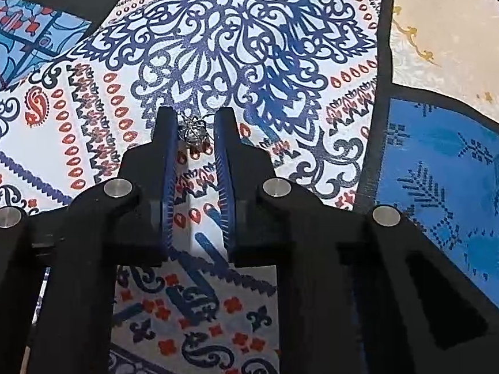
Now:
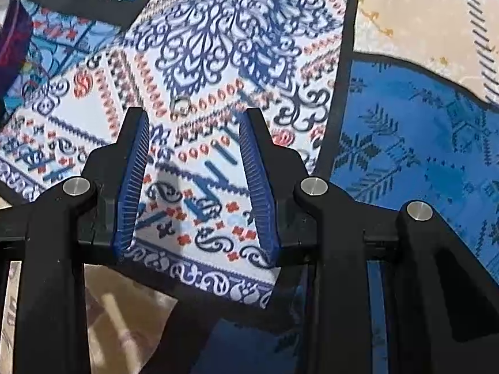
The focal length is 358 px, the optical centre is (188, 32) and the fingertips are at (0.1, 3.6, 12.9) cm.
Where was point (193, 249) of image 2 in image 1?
[179, 362]
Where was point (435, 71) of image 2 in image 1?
[482, 112]
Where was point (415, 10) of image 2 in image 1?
[453, 25]
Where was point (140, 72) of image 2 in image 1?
[111, 99]
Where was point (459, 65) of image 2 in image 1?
out of view
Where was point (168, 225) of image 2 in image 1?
[145, 324]
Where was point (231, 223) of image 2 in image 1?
[231, 329]
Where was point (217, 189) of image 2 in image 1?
[212, 277]
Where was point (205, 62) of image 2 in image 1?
[199, 94]
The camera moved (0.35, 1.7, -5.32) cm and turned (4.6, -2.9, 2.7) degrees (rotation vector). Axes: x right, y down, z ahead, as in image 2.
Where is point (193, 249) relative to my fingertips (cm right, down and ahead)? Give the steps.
In image 1: (179, 362)
Lens distortion: too large to triangulate
Depth: about 11.2 cm
Right of the camera: about 0.2 cm
Down from the camera: about 7.9 cm
Offset = (right, down, depth) - fingertips = (0.2, 7.9, 11.2) - (0.1, 3.6, 12.9) = (0.1, 4.3, -1.7) cm
Between the fingers? no
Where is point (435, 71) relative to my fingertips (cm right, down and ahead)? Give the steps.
In image 1: (482, 112)
Lens distortion: too large to triangulate
Depth: about 15.8 cm
Right of the camera: about 13.3 cm
Down from the camera: about 2.1 cm
Offset = (right, down, depth) - fingertips = (13.3, 2.1, 15.8) - (0.1, 3.6, 12.9) = (13.2, -1.5, 2.9) cm
Between the fingers? no
